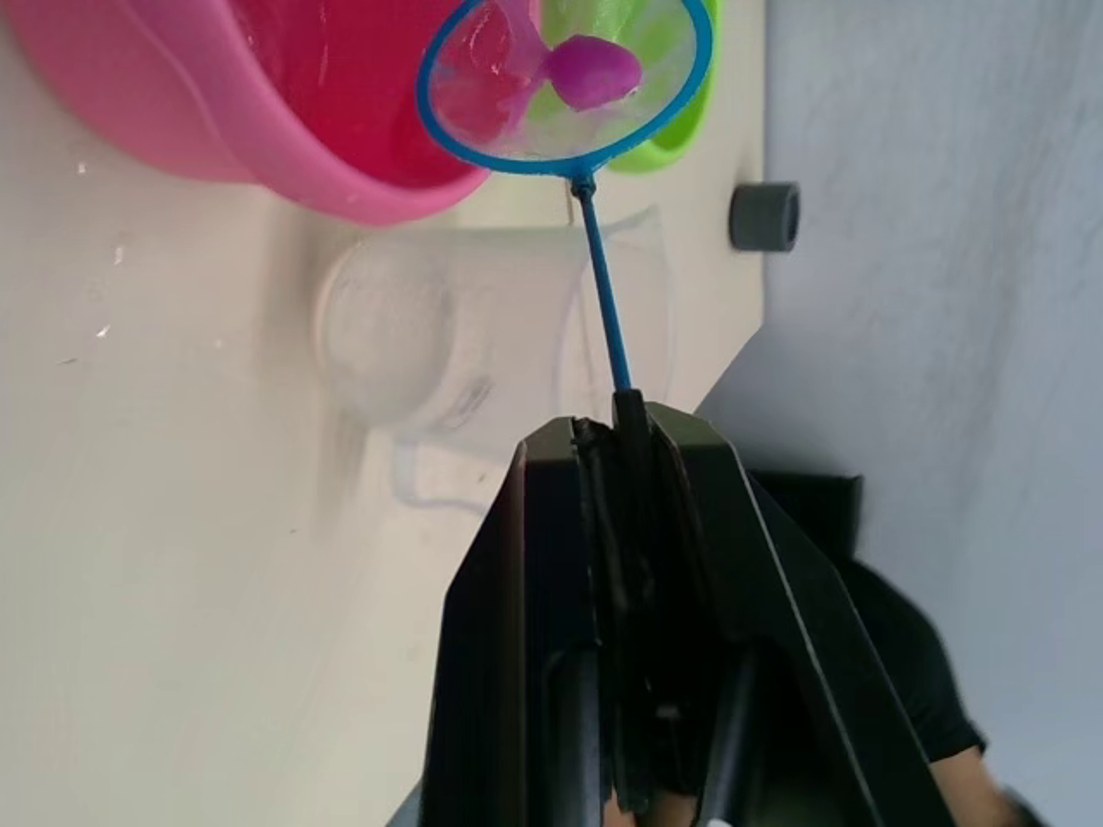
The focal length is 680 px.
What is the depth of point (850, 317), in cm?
81.7
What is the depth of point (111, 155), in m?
0.184
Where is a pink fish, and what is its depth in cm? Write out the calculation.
Location: (592, 69)
Edges: (509, 54), (636, 58)
Apparent size = sqrt((636 - 509)**2 + (58 - 54)**2) = 127 px
Real size ~ 3.3 cm
Depth = focal length * real size / apparent size = 680 * 3.3 / 127 = 17.7 cm
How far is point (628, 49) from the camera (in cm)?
17.0
